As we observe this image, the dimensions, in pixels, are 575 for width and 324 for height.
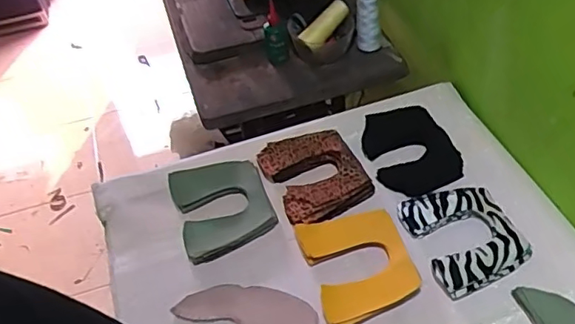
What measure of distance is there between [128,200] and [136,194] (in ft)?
0.052

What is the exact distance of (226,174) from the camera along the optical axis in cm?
85.5

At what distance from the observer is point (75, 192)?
2001 millimetres

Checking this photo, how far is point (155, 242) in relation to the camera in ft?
2.689

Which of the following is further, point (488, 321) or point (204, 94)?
point (204, 94)

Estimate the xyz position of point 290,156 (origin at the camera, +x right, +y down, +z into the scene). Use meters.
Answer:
(0.005, -0.009, 0.860)

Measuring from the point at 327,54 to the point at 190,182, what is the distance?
394mm

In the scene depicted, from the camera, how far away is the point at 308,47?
1.074 metres

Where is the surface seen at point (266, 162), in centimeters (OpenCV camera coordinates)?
(-3.1, 0.1, 85.9)

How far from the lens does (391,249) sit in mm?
734

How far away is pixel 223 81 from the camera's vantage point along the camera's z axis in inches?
42.09

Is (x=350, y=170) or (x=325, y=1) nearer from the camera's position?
(x=350, y=170)

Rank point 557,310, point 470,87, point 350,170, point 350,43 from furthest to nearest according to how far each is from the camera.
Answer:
1. point 350,43
2. point 470,87
3. point 350,170
4. point 557,310

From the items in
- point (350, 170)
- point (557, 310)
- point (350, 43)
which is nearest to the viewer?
point (557, 310)

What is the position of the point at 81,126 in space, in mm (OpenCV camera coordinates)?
(-826, -142, 2294)

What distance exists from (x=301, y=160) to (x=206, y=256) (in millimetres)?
207

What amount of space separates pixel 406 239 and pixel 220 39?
637mm

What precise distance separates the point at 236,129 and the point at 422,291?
47.6cm

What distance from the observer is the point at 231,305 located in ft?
2.353

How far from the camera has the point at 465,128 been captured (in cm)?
87.5

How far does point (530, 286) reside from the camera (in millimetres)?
678

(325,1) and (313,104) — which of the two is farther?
(325,1)

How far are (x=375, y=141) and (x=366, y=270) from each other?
234mm
